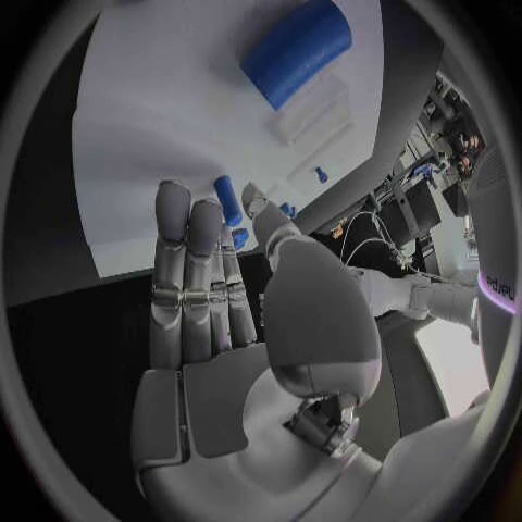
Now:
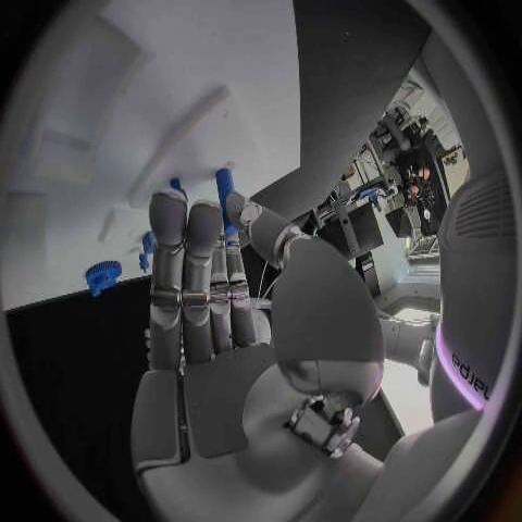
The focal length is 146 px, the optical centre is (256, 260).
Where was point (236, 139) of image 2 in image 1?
[347, 145]
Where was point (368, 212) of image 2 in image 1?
[424, 190]
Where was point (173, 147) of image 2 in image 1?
[324, 148]
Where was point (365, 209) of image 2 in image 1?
[421, 187]
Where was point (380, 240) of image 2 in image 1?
[437, 220]
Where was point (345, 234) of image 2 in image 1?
[403, 214]
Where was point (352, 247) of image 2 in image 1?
[411, 227]
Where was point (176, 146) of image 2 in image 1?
[325, 148]
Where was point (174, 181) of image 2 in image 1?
[317, 167]
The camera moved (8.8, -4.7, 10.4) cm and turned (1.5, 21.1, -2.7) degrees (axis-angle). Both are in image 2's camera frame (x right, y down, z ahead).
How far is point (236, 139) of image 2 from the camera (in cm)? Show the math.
In image 1: (347, 145)
Lens distortion: too large to triangulate
Estimated depth ≈ 10.7 cm
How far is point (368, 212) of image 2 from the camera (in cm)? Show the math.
In image 1: (424, 190)
Lens distortion: too large to triangulate
Estimated depth ≈ 89.3 cm
